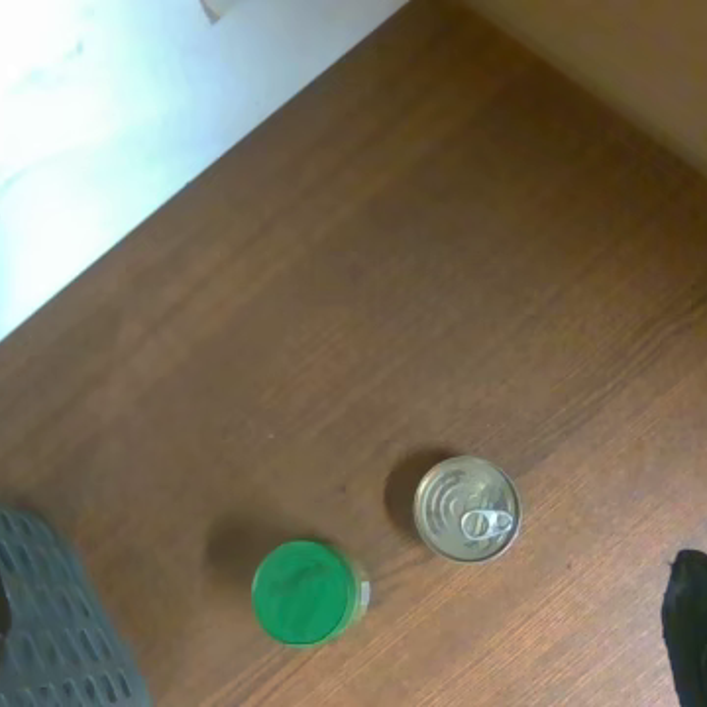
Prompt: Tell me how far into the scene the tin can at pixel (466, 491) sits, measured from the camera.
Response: 0.461 m

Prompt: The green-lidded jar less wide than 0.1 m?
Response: yes

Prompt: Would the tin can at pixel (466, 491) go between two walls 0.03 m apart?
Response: no

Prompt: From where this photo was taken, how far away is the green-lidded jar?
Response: 0.412 m

